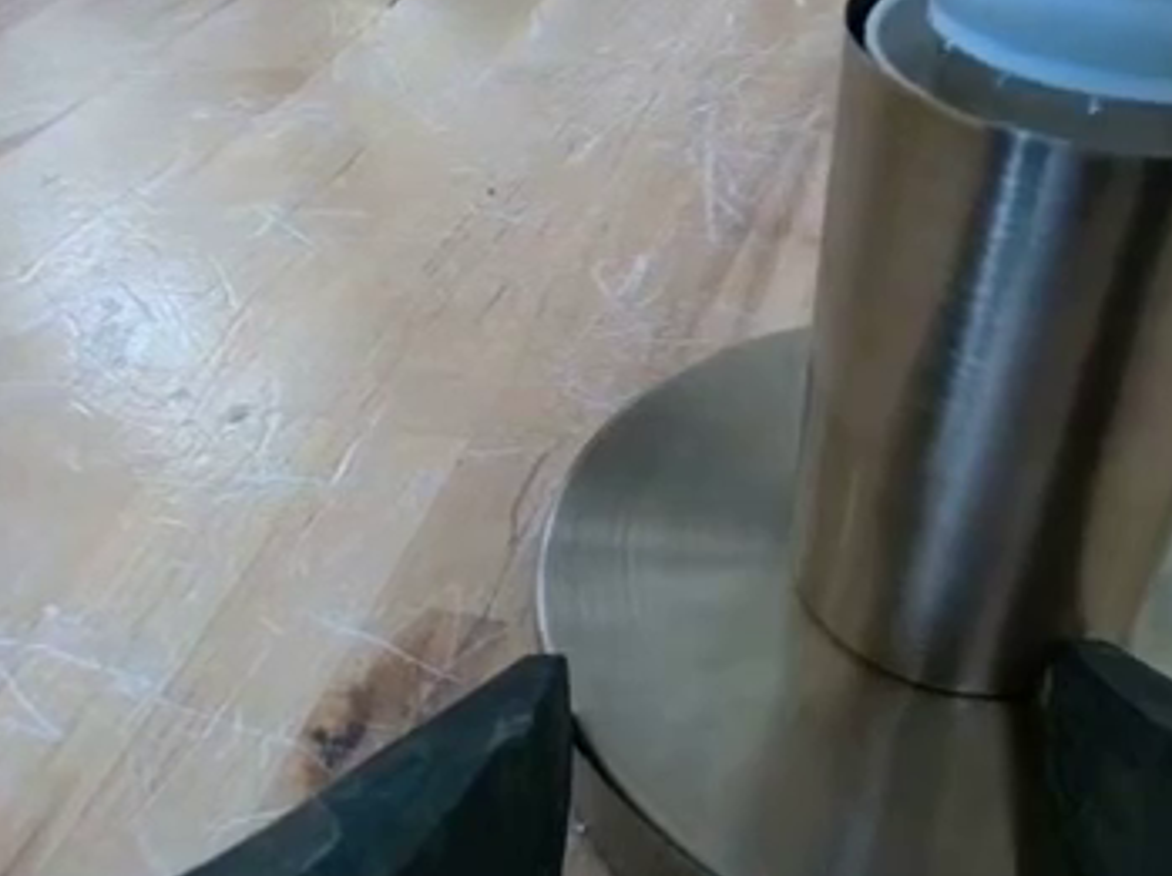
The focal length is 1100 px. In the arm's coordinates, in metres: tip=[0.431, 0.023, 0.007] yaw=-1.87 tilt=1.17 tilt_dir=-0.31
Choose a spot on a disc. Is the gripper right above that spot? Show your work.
Disc: pixel (753, 874)
Where the gripper would land: (814, 726)
Offset right in the image ≈ -0.006 m
Offset up in the image ≈ -0.018 m
Image right, in the arm's axes = (cos(yaw), sin(yaw)) = (cos(-1.87), sin(-1.87)) = (-0.295, -0.956)
Image up, in the arm's axes = (-sin(yaw), cos(yaw)) = (0.956, -0.295)
Move = offset right × image right + offset up × image up = -0.006 × (-0.295, -0.956) + (-0.018) × (0.956, -0.295) = (-0.015, 0.011) m
Target = tip + move = (0.431, 0.023) + (-0.015, 0.011) = (0.416, 0.034) m
Length of the move = √((-0.015)² + 0.011²) = 0.019 m
Lined up (within 0.02 m)? 0.019 < 0.02, so yes
